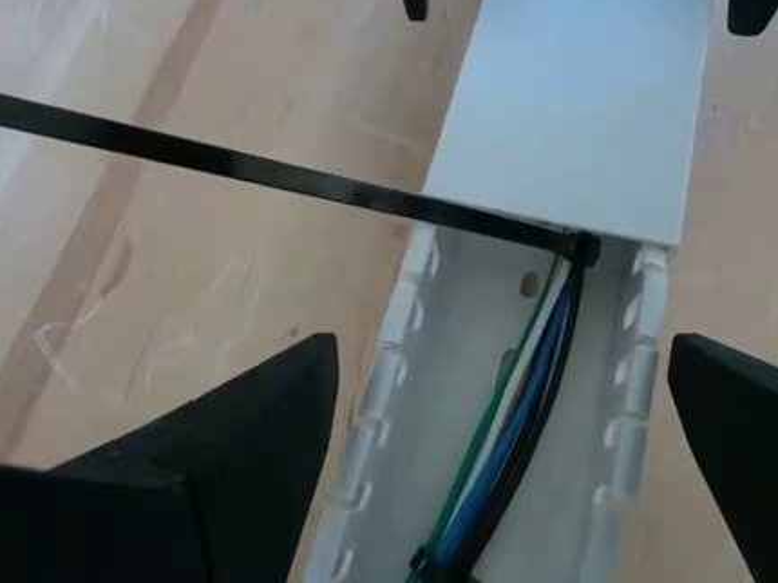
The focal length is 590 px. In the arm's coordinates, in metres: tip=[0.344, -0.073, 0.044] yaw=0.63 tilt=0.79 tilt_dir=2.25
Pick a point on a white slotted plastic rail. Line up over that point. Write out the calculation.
White slotted plastic rail: pixel (478, 420)
Going straight down, the gripper lands at: (486, 416)
Error right in the picture ≈ -0.002 m
Error up in the picture ≈ -0.001 m
Picture right, in the arm's axes = (cos(yaw), sin(yaw)) = (cos(0.63), sin(0.63)) = (0.808, 0.589)
Picture up, in the arm's axes = (-sin(yaw), cos(yaw)) = (-0.589, 0.808)
Move = error right × picture right + error up × picture up = -0.002 × (0.808, 0.589) + (-0.001) × (-0.589, 0.808) = (-0.001, -0.002) m
Target = tip + move = (0.344, -0.073) + (-0.001, -0.002) = (0.343, -0.075) m
Distance to move = √((-0.001)² + (-0.002)²) = 0.002 m
Lined up already (within 0.02 m)? 0.002 < 0.02, so yes
